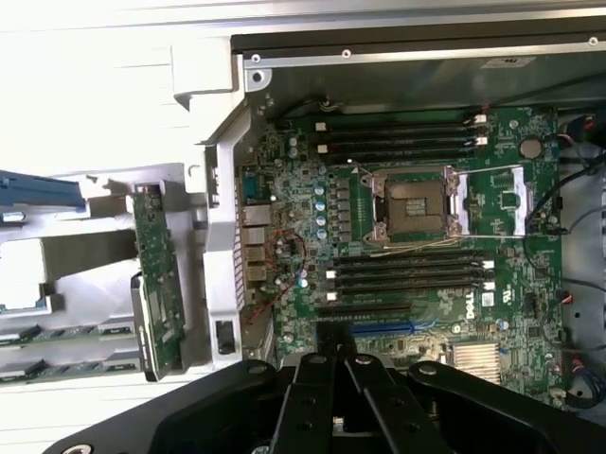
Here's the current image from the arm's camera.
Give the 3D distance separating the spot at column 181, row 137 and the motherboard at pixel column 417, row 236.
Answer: ~10.0 in.
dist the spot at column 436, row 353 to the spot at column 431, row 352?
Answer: ~0.2 in.
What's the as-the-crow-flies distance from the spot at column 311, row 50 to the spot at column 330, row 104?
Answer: ~4.9 in.
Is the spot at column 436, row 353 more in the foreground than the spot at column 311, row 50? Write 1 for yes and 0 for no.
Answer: 0
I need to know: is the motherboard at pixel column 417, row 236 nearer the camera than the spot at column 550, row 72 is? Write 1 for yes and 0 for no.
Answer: 0
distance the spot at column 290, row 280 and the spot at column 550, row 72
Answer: ~10.6 in.
